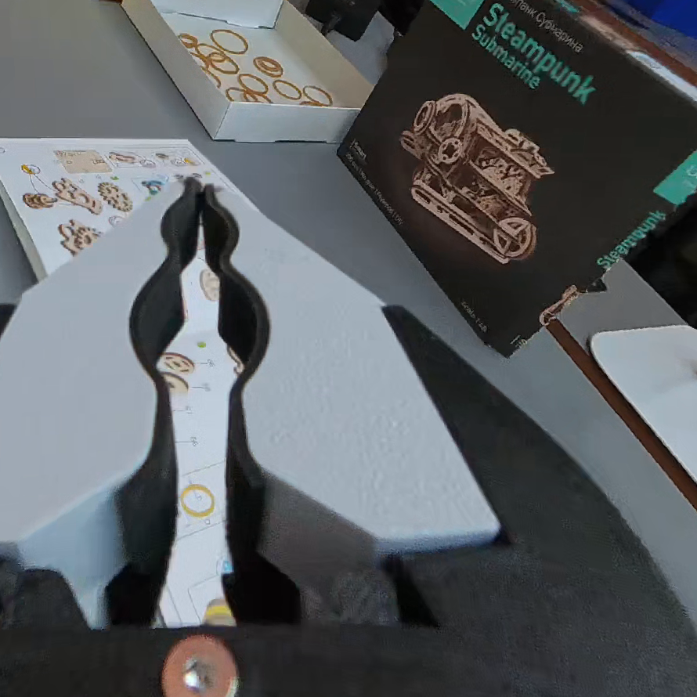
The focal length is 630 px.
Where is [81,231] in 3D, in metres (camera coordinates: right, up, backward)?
(-0.131, 0.057, -0.284)

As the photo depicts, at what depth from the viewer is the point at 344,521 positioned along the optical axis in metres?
0.072

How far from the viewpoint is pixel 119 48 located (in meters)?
0.431

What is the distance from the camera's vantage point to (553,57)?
0.356m

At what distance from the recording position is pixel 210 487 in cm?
26.3

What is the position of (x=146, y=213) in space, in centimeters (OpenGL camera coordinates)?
(-3.9, 2.6, -11.2)

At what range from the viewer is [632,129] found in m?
0.338

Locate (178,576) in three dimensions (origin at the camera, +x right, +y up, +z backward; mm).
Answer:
(-64, -80, -236)

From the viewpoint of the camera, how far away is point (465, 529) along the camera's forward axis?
74 mm

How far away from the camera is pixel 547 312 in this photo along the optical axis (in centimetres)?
39.6

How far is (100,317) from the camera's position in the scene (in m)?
0.089

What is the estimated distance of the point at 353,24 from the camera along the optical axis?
0.657 meters
